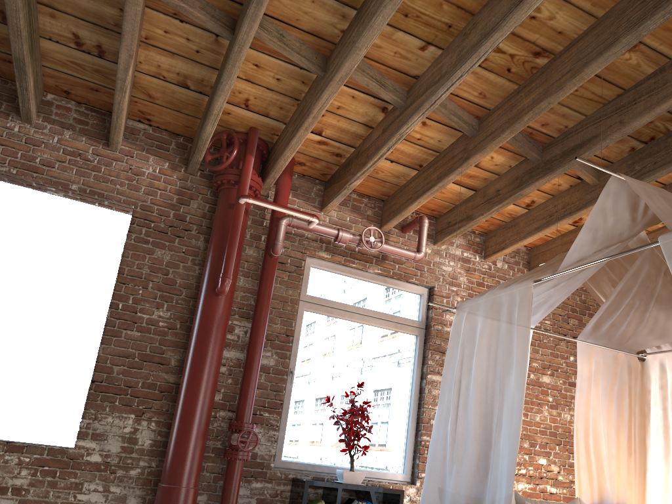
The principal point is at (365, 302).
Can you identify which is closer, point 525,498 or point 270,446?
point 525,498

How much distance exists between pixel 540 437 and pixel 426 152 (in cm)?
300

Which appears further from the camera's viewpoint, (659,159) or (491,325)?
(659,159)

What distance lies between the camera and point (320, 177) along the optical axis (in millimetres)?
5092

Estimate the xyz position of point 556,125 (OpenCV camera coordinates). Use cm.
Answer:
(136, -125, 410)

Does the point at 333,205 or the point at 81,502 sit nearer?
the point at 81,502

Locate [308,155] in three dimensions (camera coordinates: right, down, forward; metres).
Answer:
(-0.47, -1.21, 4.77)

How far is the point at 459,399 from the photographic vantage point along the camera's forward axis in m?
3.54

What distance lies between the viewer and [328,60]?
365 cm

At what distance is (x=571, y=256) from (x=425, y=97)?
133cm

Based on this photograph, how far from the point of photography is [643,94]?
140 inches

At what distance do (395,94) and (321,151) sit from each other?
3.42 ft

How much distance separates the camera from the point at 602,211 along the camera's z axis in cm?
322

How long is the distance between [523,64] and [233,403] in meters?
3.12

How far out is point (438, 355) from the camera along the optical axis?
17.5ft

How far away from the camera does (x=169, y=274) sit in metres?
4.44

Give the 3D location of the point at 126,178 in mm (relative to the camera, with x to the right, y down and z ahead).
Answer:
(-1830, -948, 4431)

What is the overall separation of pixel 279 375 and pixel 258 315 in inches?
21.5

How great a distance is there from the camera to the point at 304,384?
4824 millimetres

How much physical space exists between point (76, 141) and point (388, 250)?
254 centimetres

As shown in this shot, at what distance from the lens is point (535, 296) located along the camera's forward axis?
3.86m

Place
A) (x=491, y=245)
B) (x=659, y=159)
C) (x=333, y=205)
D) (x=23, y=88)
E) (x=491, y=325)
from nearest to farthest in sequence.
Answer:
(x=491, y=325) < (x=23, y=88) < (x=659, y=159) < (x=333, y=205) < (x=491, y=245)

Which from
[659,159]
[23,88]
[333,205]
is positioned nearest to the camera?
[23,88]
